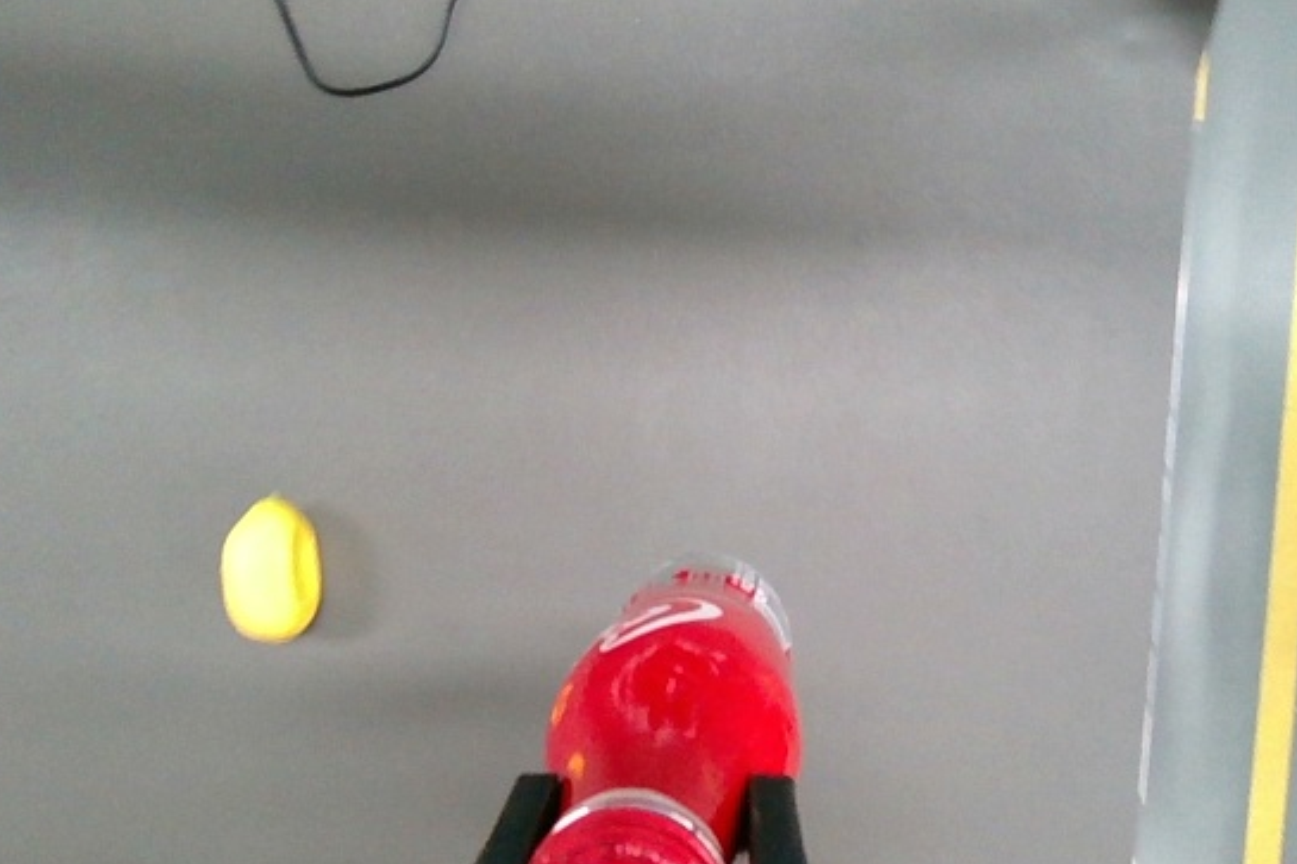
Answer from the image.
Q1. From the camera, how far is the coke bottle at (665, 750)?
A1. 15.1 cm

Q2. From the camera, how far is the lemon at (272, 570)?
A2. 55.3 cm

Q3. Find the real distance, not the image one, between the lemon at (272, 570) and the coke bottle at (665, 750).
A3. 47.5 cm

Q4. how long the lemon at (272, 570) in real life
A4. 9.1 cm

